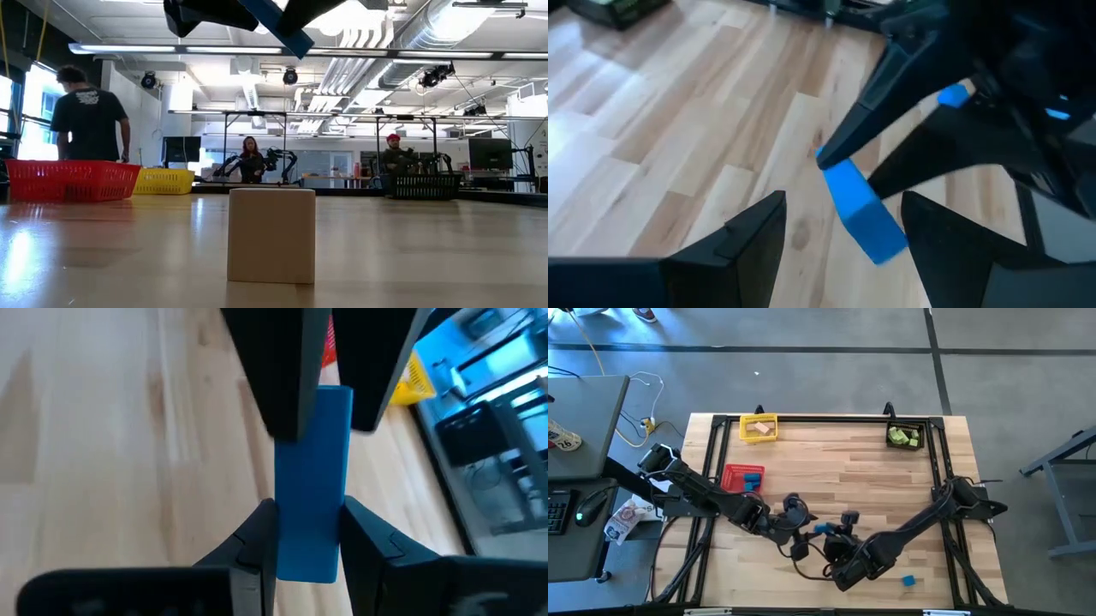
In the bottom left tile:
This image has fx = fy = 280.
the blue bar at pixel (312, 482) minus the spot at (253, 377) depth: 22 mm
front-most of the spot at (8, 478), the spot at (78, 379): The spot at (8, 478)
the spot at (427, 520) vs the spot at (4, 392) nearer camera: The spot at (4, 392)
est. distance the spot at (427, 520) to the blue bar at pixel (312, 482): 455 mm
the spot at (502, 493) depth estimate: 2714 mm
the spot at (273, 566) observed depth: 85 mm
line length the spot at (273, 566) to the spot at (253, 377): 56 mm
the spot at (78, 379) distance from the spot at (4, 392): 50 mm
